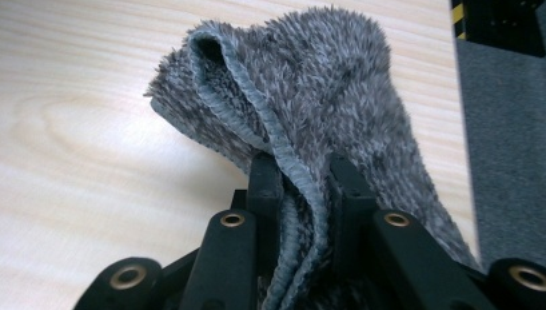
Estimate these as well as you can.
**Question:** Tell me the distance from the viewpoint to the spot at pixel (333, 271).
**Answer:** 81 millimetres

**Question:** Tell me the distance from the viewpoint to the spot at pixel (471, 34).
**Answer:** 1161 millimetres

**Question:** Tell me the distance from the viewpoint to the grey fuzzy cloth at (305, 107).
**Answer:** 96 millimetres

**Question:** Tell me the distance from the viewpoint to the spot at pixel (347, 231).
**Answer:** 76 millimetres

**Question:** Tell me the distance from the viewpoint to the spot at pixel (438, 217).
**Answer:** 96 millimetres

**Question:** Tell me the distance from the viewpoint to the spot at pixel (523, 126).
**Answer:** 1022 millimetres

